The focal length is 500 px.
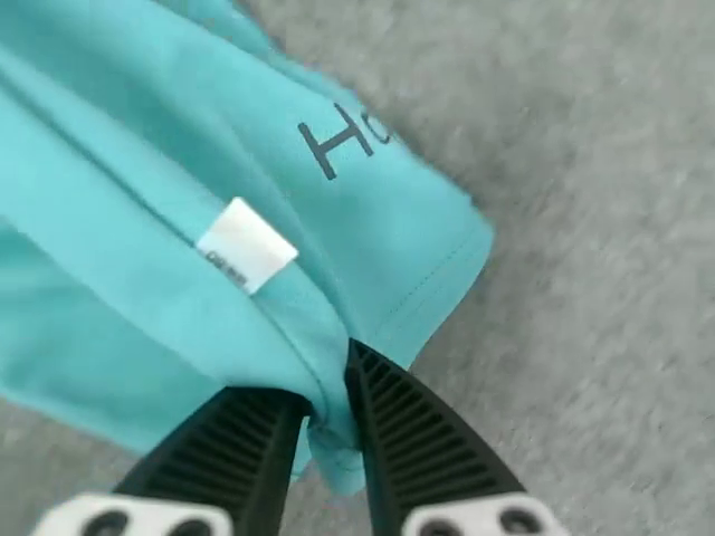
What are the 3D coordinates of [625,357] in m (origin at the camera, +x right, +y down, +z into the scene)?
(0.128, 0.045, 0.252)

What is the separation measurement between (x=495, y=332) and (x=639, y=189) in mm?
100

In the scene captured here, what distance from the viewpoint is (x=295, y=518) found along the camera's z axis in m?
0.206

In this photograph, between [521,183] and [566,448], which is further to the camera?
[566,448]

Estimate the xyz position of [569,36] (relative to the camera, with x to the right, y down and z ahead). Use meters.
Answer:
(0.087, -0.100, 0.219)

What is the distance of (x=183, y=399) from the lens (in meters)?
0.171

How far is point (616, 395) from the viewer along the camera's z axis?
0.253 m

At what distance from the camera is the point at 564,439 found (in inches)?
9.69

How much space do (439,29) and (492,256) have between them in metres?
0.095

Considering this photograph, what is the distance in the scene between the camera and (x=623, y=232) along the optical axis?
0.242m

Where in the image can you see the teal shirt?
[169,156]

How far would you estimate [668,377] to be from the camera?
10.37 inches

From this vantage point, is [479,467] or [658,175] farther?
[658,175]

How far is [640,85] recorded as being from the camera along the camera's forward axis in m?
0.235

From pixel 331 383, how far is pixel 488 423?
0.454ft

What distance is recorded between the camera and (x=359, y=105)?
7.42 inches

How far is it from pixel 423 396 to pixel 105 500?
0.061m

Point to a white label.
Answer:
(248, 246)
